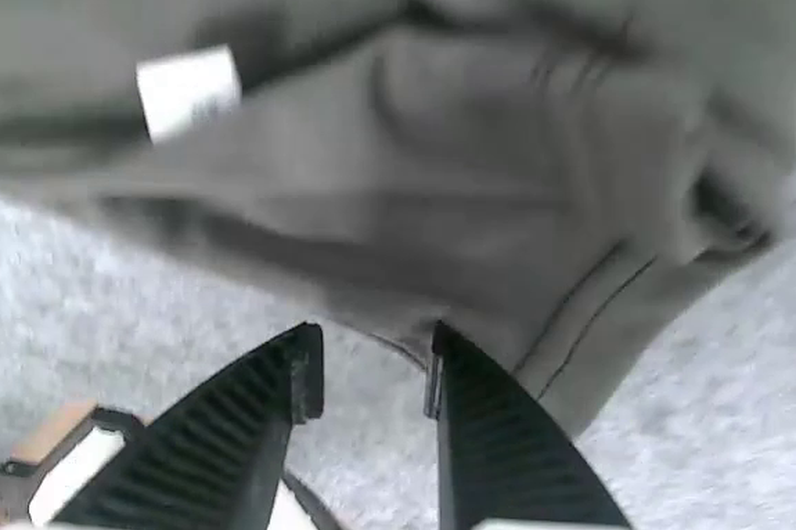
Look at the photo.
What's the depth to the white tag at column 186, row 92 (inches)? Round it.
Looks like 5 inches.
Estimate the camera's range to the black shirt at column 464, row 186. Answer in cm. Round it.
14 centimetres, roughly.
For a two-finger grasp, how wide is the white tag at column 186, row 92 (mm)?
Looks like 14 millimetres.
